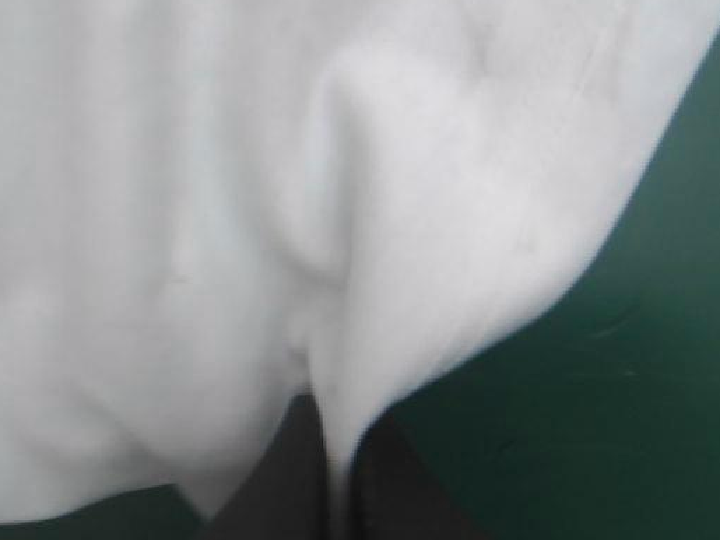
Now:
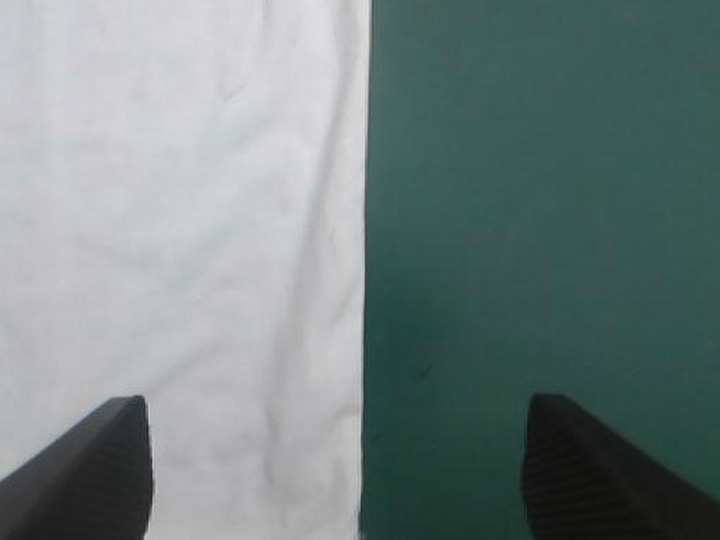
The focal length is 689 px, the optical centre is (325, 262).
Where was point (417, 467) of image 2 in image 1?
[615, 484]
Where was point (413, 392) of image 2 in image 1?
[622, 337]
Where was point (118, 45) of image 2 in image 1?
out of view
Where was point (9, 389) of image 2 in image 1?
out of view
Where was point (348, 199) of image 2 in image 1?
out of view
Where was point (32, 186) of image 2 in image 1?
out of view
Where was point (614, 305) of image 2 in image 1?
out of view
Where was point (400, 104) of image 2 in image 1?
out of view
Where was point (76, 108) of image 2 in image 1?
out of view
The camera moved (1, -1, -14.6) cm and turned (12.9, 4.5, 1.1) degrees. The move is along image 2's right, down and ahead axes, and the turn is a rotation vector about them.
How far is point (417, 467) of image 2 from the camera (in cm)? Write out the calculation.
Same point in image 1: (615, 484)
Lens distortion: small
With the camera's turn undone = (615, 484) rotated by (-12.9, -4.5, -1.1) degrees = (585, 656)
Shift in y = 656 - 467 = 189 px
Pixels from centre = 656 - 262 = 394 px
Depth = (focal length * move down - pixels from centre * move ahead) / shift = (689 * (-1) - 394 * (-14.6)) / 189 = (-689 - (-5752.4)) / 189 = 5063.4 / 189 = 26.8 cm
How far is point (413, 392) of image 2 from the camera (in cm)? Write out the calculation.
Same point in image 1: (622, 337)
Lens distortion: small
With the camera's turn undone = (622, 337) rotated by (-12.9, -4.5, -1.1) degrees = (576, 490)
Shift in x = 576 - 413 = 163 px
Pixels from centre = 576 - 325 = 251 px
Depth = (focal length * move right - pixels from centre * move ahead) / shift = (689 * 1 - 251 * (-14.6)) / 163 = (689 - (-3664.6)) / 163 = 4353.6 / 163 = 26.7 cm
